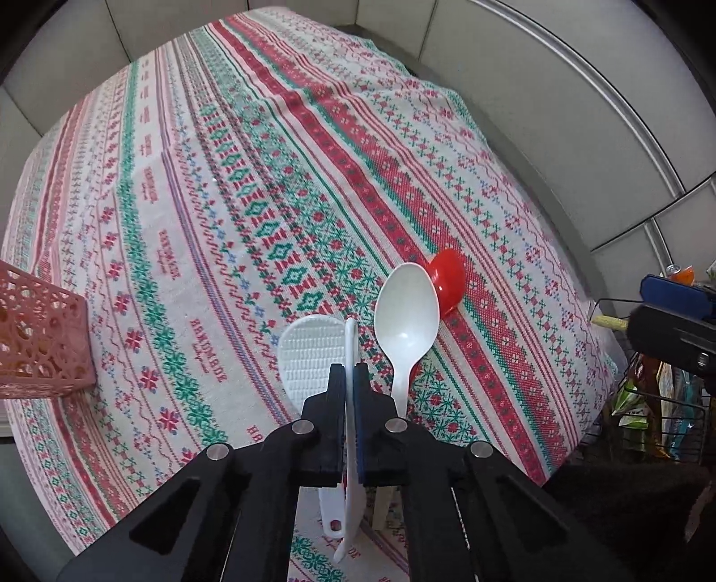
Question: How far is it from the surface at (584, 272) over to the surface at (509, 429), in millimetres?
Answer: The distance is about 648 mm.

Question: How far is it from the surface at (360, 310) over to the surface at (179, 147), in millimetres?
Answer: The distance is about 200 mm.

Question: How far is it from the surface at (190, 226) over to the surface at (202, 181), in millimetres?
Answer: The distance is about 38 mm.

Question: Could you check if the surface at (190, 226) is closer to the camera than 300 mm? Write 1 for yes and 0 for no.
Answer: 1

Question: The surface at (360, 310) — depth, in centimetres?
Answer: About 16.0 cm from the camera.

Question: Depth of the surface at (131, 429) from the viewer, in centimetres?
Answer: Maybe 12.6 cm.

